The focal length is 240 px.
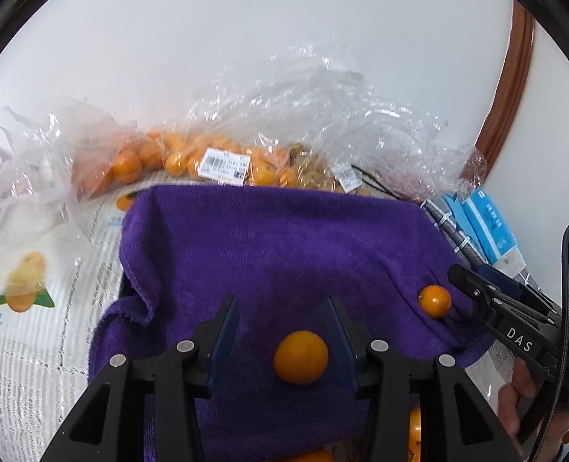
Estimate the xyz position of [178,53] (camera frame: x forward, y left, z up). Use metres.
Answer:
(0.231, 0.144, 0.247)

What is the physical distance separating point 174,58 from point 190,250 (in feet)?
0.89

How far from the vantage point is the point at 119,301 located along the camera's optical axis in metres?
0.10

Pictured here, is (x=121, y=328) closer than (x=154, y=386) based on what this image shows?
No

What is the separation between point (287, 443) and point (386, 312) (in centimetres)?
14.5

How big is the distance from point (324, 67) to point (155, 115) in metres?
0.26

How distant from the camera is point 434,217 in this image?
275mm

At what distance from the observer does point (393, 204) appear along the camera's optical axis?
27.3cm

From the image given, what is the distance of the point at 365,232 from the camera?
0.853 feet

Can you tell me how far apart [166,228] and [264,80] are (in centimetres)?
24.4

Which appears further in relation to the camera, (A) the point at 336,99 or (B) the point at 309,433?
(A) the point at 336,99

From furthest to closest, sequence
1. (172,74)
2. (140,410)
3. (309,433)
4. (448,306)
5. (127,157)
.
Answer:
(172,74)
(127,157)
(448,306)
(309,433)
(140,410)

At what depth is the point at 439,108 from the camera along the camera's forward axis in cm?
37.8

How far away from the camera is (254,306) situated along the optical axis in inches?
6.51

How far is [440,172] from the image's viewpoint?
425 millimetres

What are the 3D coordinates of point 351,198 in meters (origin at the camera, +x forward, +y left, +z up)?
(0.254, -0.075, 0.037)

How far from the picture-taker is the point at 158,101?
0.27m

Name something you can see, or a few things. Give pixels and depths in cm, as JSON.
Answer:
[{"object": "purple towel", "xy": [286, 244], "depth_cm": 22.2}]
